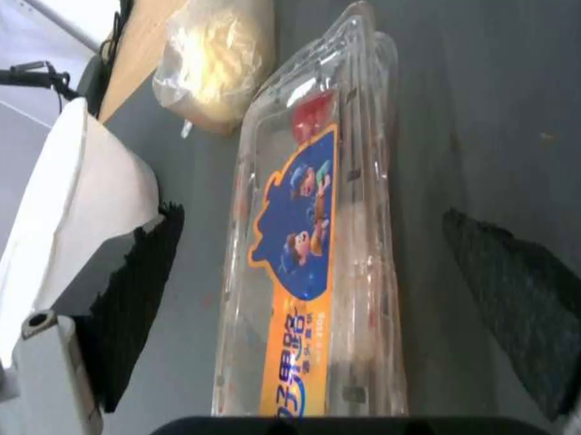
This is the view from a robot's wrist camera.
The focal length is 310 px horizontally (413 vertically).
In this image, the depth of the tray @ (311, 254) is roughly fourteen centimetres.
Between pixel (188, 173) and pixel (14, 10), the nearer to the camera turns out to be pixel (188, 173).
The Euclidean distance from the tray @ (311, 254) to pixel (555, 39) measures twelve centimetres.
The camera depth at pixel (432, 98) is sixteen centimetres.
